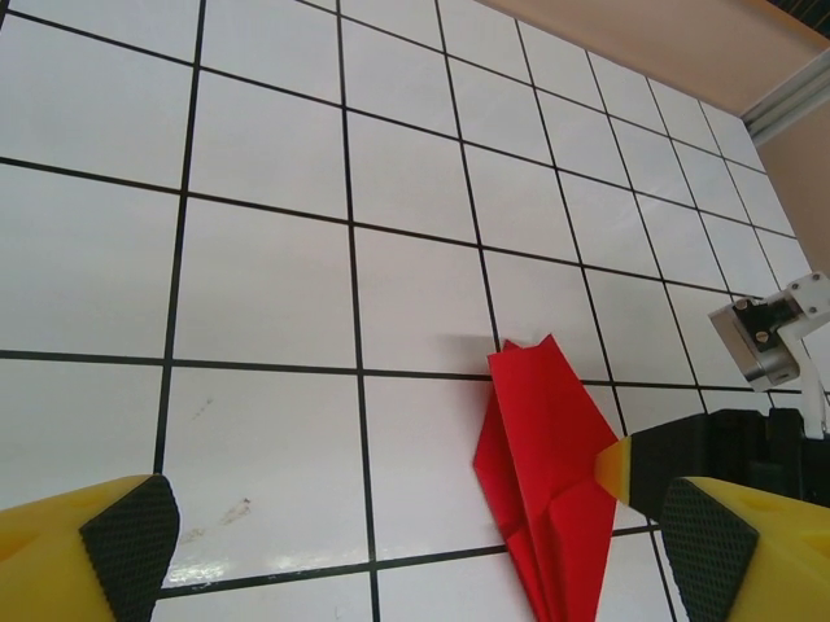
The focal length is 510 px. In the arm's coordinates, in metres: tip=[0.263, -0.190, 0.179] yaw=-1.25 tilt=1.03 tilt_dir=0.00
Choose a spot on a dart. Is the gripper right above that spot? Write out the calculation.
Dart: at (551, 480)
Where the gripper would land: (238, 549)
Error right in the picture ≈ 0.175 m
Error up in the picture ≈ 0.043 m
Picture right, in the arm's axes = (cos(yaw), sin(yaw)) = (cos(-1.25), sin(-1.25)) = (0.315, -0.949)
Picture up, in the arm's axes = (-sin(yaw), cos(yaw)) = (0.949, 0.315)
Move = error right · picture right + error up · picture up = 0.175 · (0.315, -0.949) + 0.043 · (0.949, 0.315) = (0.096, -0.153) m
New position = tip + move = (0.263, -0.190) + (0.096, -0.153) = (0.359, -0.343) m
Distance to move = √(0.096² + (-0.153)²) = 0.181 m
Lined up (within 0.02 m)? 0.181 ≥ 0.02, so no
